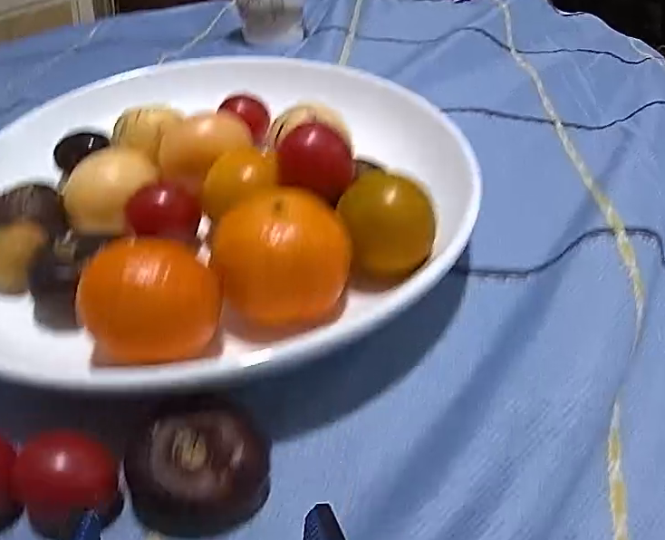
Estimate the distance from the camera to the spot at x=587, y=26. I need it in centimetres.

54.5

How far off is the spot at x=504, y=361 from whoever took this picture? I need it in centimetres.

18.6

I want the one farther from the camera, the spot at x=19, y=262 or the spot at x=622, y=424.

spot at x=19, y=262

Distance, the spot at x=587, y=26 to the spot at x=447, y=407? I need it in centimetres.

55.6

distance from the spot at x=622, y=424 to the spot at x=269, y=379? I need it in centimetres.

12.4

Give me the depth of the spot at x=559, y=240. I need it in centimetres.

24.6

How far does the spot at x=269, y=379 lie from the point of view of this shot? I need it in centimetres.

18.6

